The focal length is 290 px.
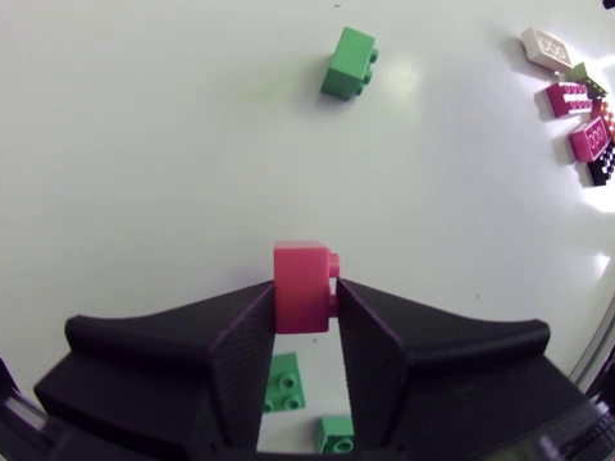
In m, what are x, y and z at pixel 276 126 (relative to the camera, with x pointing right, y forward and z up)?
(-0.018, 0.160, 0.060)

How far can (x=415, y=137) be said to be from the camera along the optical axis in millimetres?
169

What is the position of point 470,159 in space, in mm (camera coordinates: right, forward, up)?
(113, 174, 47)

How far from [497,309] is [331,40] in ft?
0.748

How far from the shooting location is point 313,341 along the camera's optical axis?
0.168 meters

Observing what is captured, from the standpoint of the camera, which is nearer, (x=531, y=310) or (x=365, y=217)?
(x=365, y=217)

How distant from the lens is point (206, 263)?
15.9 cm

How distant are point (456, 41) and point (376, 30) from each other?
0.071m

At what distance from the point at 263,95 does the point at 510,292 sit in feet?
0.747

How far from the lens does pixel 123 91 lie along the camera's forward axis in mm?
147

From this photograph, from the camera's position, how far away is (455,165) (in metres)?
0.173

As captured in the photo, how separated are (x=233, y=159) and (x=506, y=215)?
0.194 meters

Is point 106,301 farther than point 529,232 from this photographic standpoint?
No

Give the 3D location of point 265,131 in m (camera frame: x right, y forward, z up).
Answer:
(-0.024, 0.159, 0.057)

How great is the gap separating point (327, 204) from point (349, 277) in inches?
1.75

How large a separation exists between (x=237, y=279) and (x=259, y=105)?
10.2 cm

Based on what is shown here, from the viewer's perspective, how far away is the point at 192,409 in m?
0.043

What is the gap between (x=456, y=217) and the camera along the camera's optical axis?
175 millimetres

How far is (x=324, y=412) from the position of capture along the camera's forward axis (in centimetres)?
17.2

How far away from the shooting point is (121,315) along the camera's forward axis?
0.507 ft
